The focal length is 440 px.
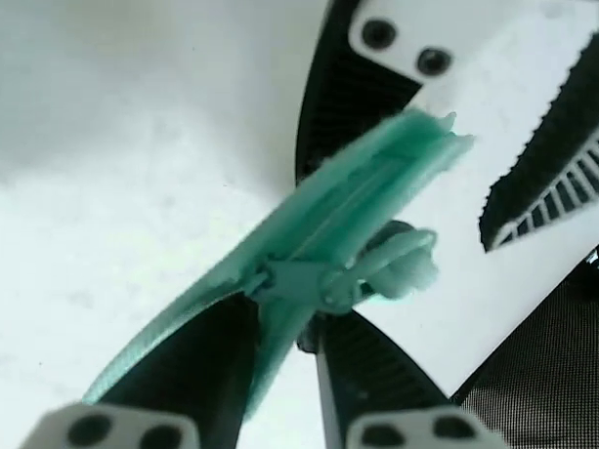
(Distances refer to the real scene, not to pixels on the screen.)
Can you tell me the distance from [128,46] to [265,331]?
154mm

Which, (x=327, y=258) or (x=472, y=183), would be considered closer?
(x=327, y=258)

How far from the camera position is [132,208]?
0.238m

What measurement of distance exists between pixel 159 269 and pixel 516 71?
27.3 centimetres

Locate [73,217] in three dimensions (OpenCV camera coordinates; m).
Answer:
(-0.114, -0.004, 0.227)

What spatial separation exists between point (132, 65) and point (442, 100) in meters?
0.191

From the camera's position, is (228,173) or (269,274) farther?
(228,173)

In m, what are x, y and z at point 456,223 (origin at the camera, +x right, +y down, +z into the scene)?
(0.127, -0.001, 0.353)

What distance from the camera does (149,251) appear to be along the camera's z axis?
254mm

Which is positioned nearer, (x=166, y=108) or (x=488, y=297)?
(x=166, y=108)

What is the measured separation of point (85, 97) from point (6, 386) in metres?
0.174

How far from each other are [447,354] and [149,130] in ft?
1.162

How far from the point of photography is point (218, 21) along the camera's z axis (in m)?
0.214

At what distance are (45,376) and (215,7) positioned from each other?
0.748 feet

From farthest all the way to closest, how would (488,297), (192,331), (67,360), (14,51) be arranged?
(488,297) → (67,360) → (14,51) → (192,331)

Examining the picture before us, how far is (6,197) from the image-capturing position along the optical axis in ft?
0.689

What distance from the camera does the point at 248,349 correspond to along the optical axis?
0.112 metres

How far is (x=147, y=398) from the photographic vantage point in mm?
85

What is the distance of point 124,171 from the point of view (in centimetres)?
22.7

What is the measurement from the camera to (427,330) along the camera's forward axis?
15.84 inches

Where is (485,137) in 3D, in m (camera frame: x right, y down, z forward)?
(0.136, -0.064, 0.321)

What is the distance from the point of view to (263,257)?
0.122 meters

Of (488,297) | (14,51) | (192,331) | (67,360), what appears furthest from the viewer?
(488,297)
